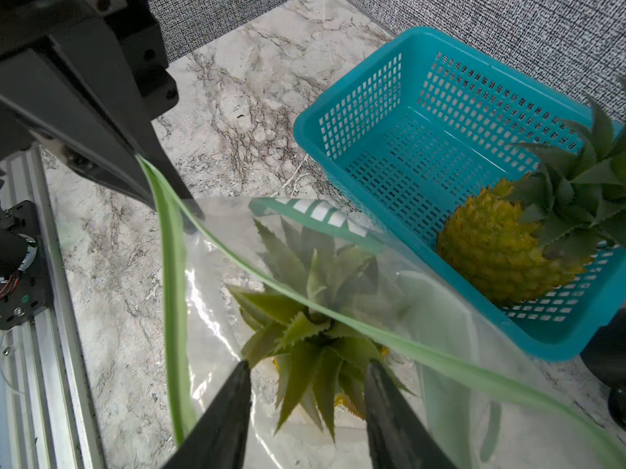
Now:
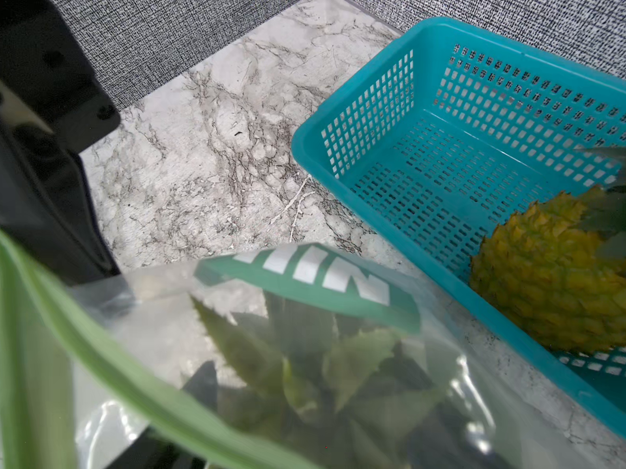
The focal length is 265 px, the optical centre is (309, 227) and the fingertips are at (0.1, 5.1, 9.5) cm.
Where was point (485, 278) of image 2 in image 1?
[445, 246]
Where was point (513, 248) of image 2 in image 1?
[466, 221]
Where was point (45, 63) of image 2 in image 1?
[143, 58]
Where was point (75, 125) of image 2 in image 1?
[152, 100]
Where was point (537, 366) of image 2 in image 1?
[476, 306]
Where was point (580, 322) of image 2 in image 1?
[507, 274]
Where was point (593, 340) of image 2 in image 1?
[517, 289]
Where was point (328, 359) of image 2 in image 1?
[330, 266]
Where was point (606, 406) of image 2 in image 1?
[519, 332]
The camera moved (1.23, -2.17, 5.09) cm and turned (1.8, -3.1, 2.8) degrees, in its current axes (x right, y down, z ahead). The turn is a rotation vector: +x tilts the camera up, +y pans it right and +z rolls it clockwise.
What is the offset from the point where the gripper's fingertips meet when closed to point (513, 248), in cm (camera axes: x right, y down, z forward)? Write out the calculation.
In image 1: (466, 221)
Lens distortion: small
Corrected for the turn = (466, 221) rotated by (-1.8, 3.1, -2.8) degrees = (486, 221)
Disparity in x = 486 - 513 = -27 px
Pixels from centre = 486 - 309 = 177 px
Depth = (focal length · move right - pixels from centre · move ahead) / disparity = (265 · 1.23 - 177 · 5.09) / (-27) = (325.95 - 900.93) / (-27) = -574.98 / (-27) = 21.3 cm
Right of the camera = (x - centre x) · depth / focal length = (513 - 309) · 21.3 / 265 = 16.4 cm
Down from the camera = (y - centre y) · depth / focal length = (248 - 227) · 21.3 / 265 = 1.7 cm
Offset = (right, down, depth) - fingertips = (16.4, 1.7, 21.3) - (0.1, 5.1, 9.5) = (16.3, -3.4, 11.8) cm
Between the fingers? no
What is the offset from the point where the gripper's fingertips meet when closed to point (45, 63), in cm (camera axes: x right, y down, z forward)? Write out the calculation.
In image 1: (143, 58)
Lens distortion: small
Corrected for the turn = (143, 58) rotated by (-1.8, 3.1, -2.8) degrees = (158, 82)
Disparity in x = 158 - 45 = 113 px
Pixels from centre = 158 - 309 = -151 px
Depth = (focal length · move right - pixels from centre · move ahead) / disparity = (265 · 1.23 - (-151) · 5.09) / 113 = (325.95 - (-768.59)) / 113 = 1094.54 / 113 = 9.7 cm
Right of the camera ≈ -9.7 cm
Down from the camera ≈ -5.6 cm
Offset = (right, down, depth) - fingertips = (-9.7, -5.6, 9.7) - (0.1, 5.1, 9.5) = (-9.8, -10.7, 0.2) cm
Between the fingers? no
